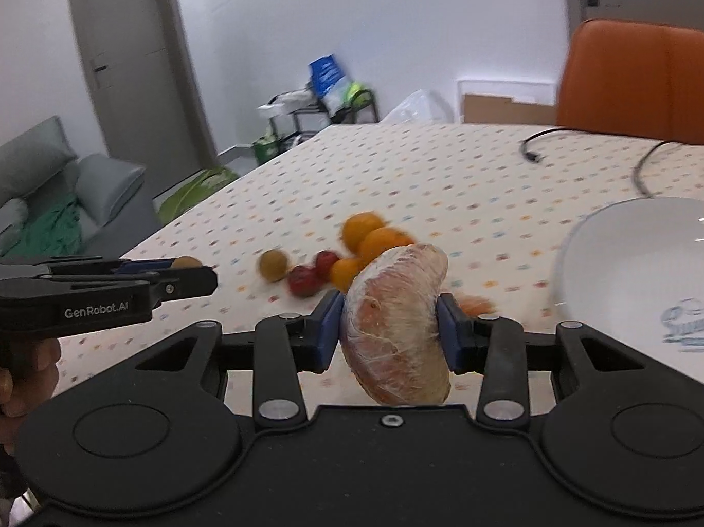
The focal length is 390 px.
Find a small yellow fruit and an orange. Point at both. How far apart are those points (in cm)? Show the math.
Small yellow fruit: at (273, 263), depth ≈ 29.7 cm
Orange: at (359, 226), depth ≈ 30.3 cm
Gap across the image ≈ 7.6 cm
Depth gap = 30.3 − 29.7 = 0.6 cm
Distance = √(gap across the image² + depth gap²) = √(7.6² + 0.6²) = 7.6 cm
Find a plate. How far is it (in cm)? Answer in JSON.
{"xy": [688, 281], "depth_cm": 21.4}
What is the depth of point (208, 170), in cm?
272.2
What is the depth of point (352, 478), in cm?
4.2
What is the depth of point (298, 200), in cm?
42.8
